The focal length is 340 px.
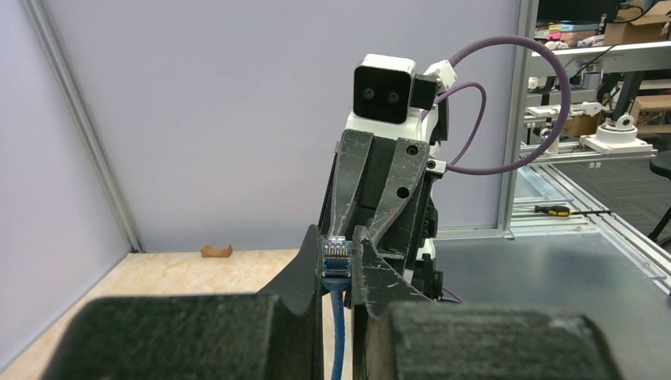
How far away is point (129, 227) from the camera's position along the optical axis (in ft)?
3.159

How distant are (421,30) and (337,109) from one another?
0.240m

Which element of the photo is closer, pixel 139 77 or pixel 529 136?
pixel 139 77

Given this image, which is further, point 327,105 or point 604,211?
point 604,211

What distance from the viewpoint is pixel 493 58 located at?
71.0 centimetres

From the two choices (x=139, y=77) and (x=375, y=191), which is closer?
(x=375, y=191)

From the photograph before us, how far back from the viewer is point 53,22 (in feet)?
2.466

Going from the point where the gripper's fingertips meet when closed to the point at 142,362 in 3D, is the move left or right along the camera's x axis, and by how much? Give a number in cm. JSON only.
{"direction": "left", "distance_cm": 1.8}

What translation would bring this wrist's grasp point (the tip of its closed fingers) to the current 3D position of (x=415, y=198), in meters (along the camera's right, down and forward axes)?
(0.048, -0.014, 0.072)

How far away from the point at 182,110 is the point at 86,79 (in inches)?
9.28

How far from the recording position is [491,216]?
34.27 inches

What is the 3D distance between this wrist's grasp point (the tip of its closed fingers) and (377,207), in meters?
0.060

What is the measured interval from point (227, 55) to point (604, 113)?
4.273 feet

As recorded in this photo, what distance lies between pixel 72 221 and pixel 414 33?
89.2 centimetres

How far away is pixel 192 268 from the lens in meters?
0.849

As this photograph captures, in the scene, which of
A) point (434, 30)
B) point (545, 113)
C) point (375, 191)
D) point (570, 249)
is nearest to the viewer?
point (375, 191)

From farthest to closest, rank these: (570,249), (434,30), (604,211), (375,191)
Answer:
(604,211) > (570,249) > (434,30) > (375,191)

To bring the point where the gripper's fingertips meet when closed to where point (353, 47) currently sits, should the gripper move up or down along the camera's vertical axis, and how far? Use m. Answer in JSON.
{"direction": "up", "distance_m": 0.321}

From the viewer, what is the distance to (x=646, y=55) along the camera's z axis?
0.819 meters

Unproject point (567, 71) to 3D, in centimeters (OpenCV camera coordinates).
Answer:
(56.4, -29.4, 84.1)

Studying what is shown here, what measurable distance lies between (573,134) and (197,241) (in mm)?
1443

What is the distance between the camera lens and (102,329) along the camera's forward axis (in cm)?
3.2

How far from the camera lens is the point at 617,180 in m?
2.741

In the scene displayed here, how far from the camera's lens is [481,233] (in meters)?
0.859

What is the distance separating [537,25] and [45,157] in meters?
1.121

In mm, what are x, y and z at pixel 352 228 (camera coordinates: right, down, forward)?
(7, 22, 199)

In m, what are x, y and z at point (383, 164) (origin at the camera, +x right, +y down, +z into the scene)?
(0.028, -0.017, 0.226)
